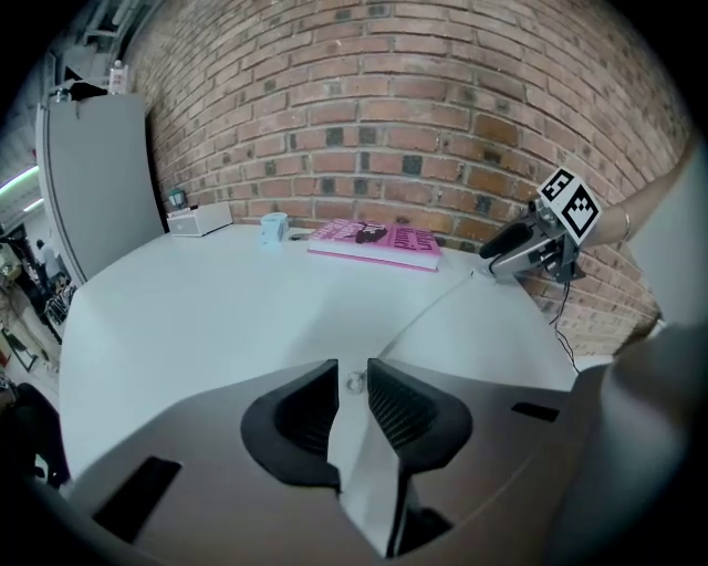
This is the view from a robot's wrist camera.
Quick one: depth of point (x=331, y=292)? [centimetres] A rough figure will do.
About 21 cm.

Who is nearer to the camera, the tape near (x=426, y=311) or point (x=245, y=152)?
The tape near (x=426, y=311).

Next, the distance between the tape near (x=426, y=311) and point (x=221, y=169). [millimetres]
About 697 mm.

